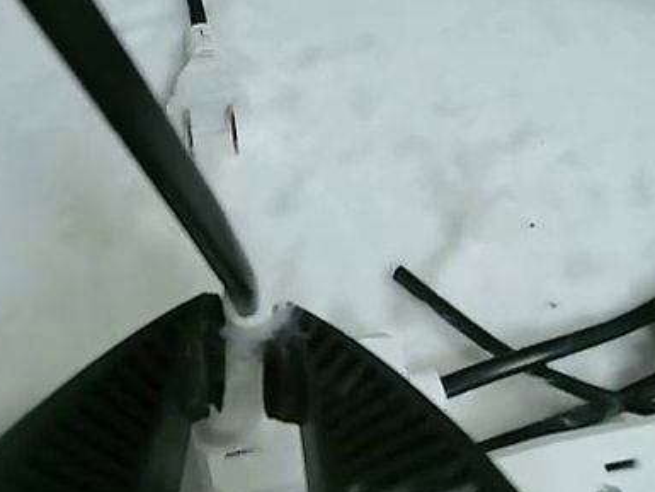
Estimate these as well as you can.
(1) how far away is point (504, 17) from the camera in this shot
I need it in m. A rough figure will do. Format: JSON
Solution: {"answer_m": 0.26}
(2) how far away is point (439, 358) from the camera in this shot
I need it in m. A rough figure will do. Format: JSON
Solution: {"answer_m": 0.20}
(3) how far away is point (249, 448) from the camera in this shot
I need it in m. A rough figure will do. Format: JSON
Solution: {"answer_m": 0.16}
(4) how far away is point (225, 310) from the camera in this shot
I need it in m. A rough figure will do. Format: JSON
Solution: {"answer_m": 0.13}
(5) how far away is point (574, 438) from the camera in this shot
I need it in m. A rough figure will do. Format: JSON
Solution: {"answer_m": 0.17}
